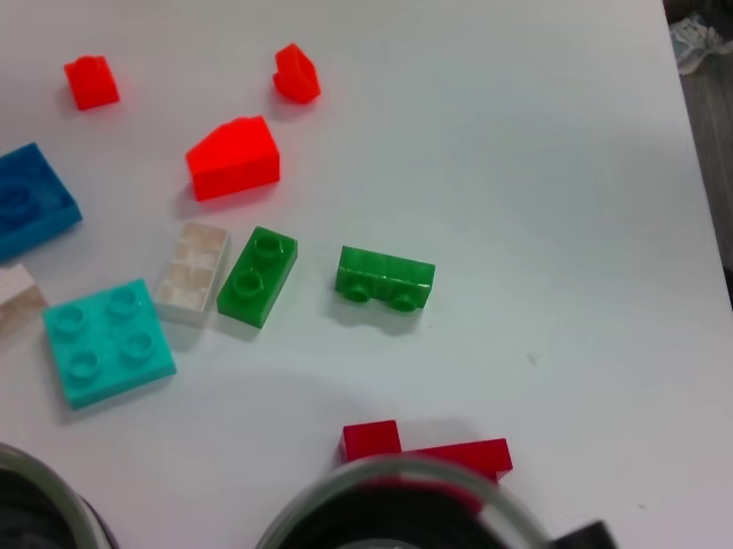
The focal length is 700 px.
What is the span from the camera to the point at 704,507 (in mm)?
215

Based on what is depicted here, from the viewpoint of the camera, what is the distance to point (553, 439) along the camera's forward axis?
0.723 feet

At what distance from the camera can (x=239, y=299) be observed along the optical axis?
8.76 inches

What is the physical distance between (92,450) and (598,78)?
0.245 metres

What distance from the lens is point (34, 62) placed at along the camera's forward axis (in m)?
0.274

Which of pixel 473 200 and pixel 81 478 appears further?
pixel 473 200

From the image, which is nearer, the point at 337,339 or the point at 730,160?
the point at 337,339

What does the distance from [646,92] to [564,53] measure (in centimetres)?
3.9

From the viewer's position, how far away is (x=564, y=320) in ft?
0.793

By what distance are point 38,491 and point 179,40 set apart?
0.194 m

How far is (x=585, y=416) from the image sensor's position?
225 millimetres

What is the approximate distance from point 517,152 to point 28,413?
0.196 meters

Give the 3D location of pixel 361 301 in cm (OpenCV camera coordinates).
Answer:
(0.1, 0.8, 23.4)

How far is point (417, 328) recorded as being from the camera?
0.235 m

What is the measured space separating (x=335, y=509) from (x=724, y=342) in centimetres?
15.0

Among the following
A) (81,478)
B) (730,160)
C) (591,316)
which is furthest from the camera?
(730,160)

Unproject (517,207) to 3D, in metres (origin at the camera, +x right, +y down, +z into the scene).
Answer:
(0.059, -0.027, 0.263)

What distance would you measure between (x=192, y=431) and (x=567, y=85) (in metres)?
0.207

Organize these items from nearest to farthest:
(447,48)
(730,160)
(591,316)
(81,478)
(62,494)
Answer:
(62,494)
(81,478)
(591,316)
(447,48)
(730,160)

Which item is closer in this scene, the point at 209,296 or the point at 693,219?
the point at 209,296

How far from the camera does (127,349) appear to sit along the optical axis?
0.207 metres

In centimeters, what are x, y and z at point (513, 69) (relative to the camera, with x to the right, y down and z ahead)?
(6.6, -8.9, 29.8)

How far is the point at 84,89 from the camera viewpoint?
260 millimetres
